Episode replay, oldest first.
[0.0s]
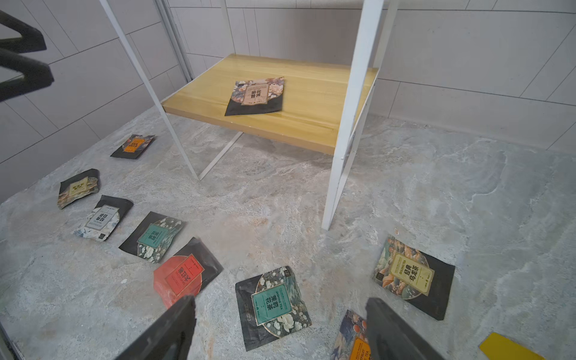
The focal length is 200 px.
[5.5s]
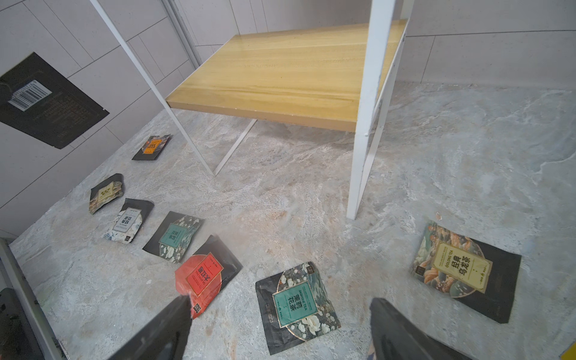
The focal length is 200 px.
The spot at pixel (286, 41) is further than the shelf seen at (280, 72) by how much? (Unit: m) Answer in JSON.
{"result_m": 0.054}
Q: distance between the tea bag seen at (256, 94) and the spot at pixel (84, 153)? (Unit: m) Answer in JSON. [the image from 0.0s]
{"result_m": 0.571}
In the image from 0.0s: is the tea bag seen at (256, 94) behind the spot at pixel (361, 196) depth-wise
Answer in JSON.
{"result": false}
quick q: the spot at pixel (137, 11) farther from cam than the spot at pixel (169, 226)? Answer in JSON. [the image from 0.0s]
{"result": true}
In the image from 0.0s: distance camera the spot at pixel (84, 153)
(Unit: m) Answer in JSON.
{"result_m": 0.563}
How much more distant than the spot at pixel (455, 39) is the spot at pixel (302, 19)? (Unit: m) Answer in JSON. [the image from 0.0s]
{"result_m": 0.104}
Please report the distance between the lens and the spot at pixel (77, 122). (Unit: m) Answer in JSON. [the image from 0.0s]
{"result_m": 0.588}
